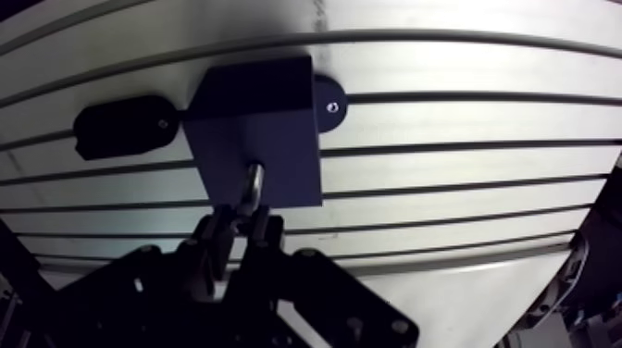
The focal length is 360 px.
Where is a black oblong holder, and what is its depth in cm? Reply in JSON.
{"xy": [264, 105], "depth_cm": 18.9}
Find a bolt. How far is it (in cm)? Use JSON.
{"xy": [331, 106], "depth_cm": 24.8}
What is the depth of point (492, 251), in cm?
39.3
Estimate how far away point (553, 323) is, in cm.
270.9
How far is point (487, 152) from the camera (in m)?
0.29
